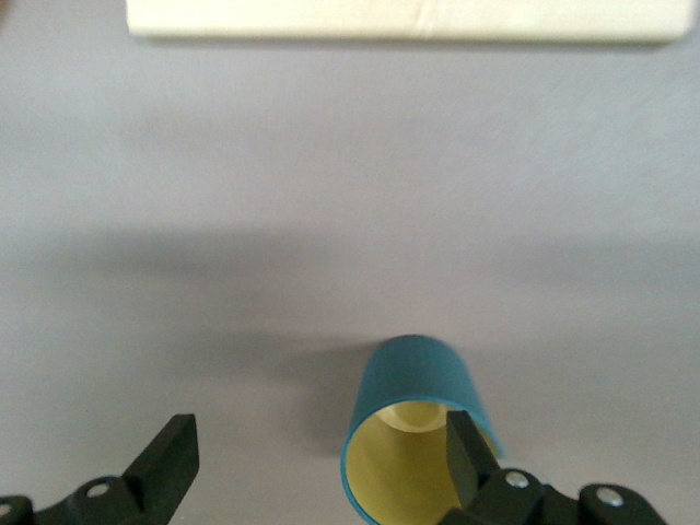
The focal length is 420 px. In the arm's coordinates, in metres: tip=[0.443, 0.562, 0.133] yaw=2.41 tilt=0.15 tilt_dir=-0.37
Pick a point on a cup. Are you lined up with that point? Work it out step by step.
Cup: pixel (397, 481)
Where the gripper would land: (361, 320)
Gap right in the picture ~ 0.027 m
Gap up in the picture ~ -0.078 m
Picture right, in the arm's axes = (cos(yaw), sin(yaw)) = (cos(2.41), sin(2.41)) = (-0.744, 0.668)
Picture up, in the arm's axes = (-sin(yaw), cos(yaw)) = (-0.668, -0.744)
Move = gap right * picture right + gap up * picture up = 0.027 * (-0.744, 0.668) + (-0.078) * (-0.668, -0.744) = (0.032, 0.076) m
Goal = tip + move = (0.443, 0.562) + (0.032, 0.076) = (0.475, 0.638) m
Distance to move = sqrt(0.032**2 + 0.076**2) = 0.082 m
Lined up (within 0.02 m)? 0.082 >= 0.02, so no
